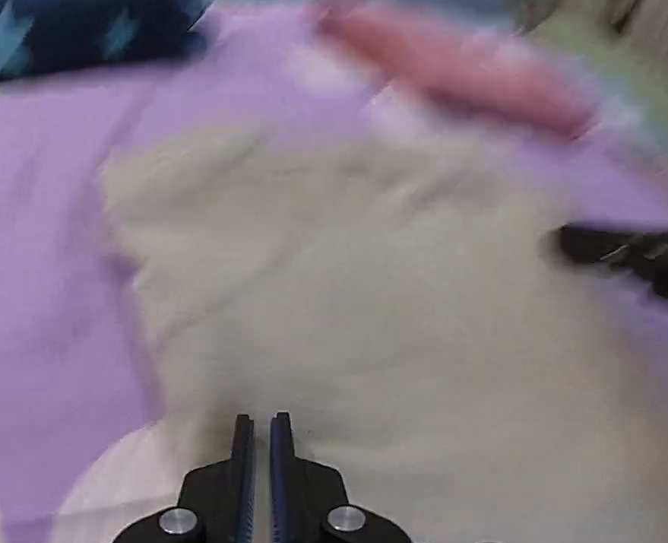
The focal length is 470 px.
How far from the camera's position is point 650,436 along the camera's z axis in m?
0.17

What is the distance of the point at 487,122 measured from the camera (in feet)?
1.11

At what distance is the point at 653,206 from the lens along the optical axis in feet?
1.23

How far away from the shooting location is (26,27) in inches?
9.71

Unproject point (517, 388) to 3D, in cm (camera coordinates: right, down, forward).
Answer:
(7.4, 4.5, 17.2)

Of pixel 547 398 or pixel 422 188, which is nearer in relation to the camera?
pixel 547 398

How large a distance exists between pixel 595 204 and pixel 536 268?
0.14m

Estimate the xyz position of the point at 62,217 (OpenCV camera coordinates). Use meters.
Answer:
(-0.113, -0.025, 0.172)

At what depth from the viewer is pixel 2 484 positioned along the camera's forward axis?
0.314 feet

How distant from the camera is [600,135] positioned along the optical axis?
0.61 metres

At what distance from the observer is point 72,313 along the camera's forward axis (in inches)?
5.64

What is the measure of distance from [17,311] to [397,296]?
0.479 ft

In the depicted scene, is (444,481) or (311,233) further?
(311,233)

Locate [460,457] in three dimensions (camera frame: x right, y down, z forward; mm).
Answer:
(44, 61, 145)

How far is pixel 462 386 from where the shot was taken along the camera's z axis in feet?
0.54

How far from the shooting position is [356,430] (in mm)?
141

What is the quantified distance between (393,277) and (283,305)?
53 millimetres

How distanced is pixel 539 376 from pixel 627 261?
61 mm

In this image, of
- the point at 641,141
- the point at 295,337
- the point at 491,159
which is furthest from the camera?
the point at 641,141

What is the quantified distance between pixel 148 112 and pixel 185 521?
23.0cm

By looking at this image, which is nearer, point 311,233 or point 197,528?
point 197,528

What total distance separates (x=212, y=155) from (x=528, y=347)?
0.17 metres

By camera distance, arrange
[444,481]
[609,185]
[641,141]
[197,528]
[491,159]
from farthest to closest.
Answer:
1. [641,141]
2. [609,185]
3. [491,159]
4. [444,481]
5. [197,528]
